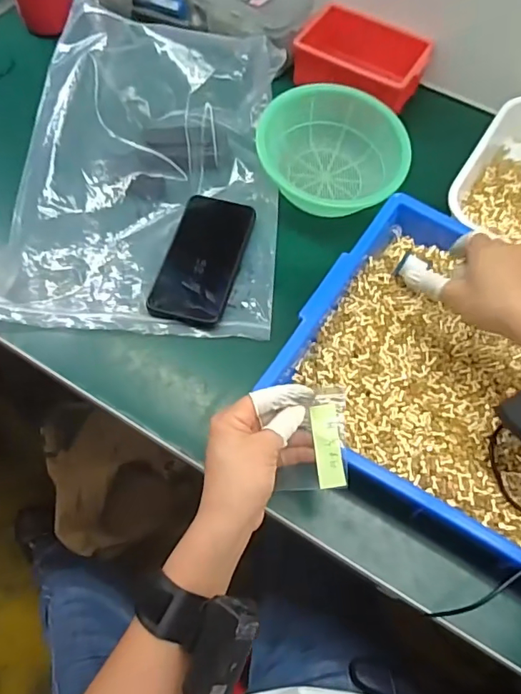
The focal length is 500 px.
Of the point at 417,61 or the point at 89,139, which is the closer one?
the point at 89,139

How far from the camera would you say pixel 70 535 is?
98.5 cm

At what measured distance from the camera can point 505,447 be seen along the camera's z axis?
41.5cm

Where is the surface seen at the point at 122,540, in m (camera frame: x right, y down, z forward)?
(-0.287, 0.410, 0.990)

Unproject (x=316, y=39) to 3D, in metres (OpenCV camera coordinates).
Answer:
(0.068, -0.362, 0.659)

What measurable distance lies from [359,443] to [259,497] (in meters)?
0.120

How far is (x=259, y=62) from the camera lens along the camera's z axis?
60.4 cm

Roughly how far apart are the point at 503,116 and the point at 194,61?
1.157ft

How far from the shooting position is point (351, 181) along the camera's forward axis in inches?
24.12

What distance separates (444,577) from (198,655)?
0.714 feet

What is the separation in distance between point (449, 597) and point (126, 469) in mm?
742

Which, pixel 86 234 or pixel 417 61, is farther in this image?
pixel 417 61

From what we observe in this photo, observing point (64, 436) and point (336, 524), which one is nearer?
point (336, 524)

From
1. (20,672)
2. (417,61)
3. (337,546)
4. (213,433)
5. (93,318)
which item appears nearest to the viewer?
(213,433)

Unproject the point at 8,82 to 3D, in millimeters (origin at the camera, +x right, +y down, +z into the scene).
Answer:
(-328, -335, 707)

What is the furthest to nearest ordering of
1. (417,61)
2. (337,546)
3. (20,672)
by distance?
(20,672), (417,61), (337,546)

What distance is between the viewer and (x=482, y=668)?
0.424 meters

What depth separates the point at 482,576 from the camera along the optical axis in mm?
393

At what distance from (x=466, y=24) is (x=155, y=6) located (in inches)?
16.27

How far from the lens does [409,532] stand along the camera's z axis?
0.409 meters

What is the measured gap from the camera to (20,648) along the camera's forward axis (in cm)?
103.4

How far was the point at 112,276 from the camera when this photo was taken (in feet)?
1.747

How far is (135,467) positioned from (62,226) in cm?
57.1
